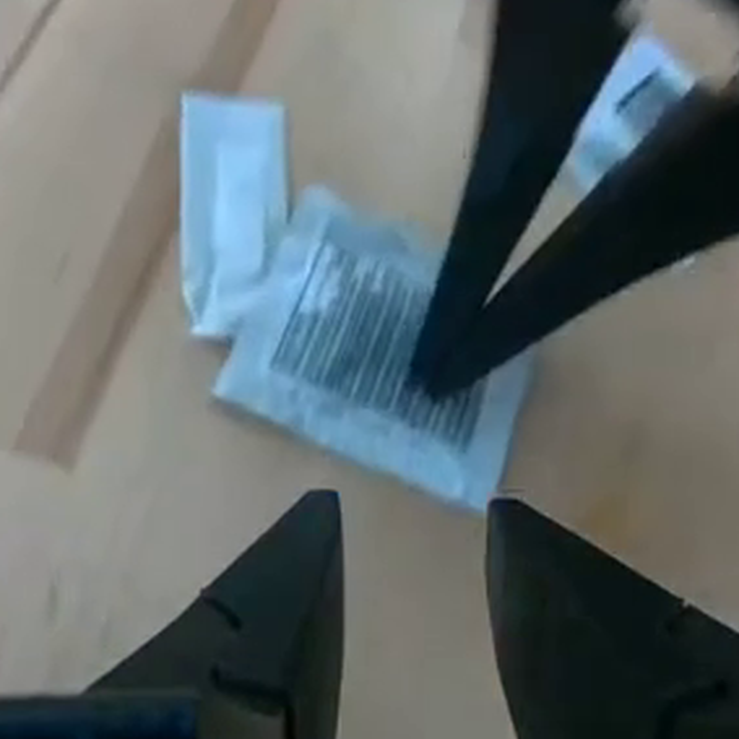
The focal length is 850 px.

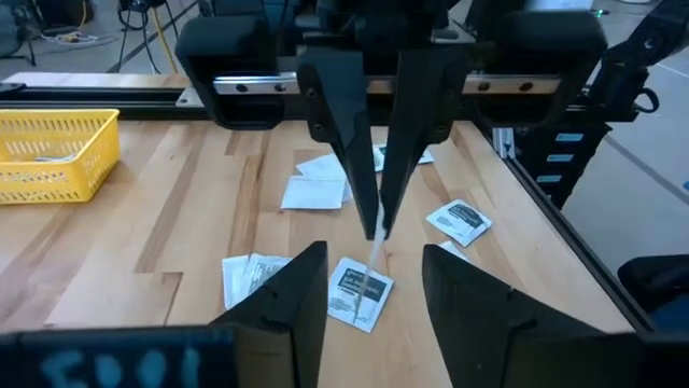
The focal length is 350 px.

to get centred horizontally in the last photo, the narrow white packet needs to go left.
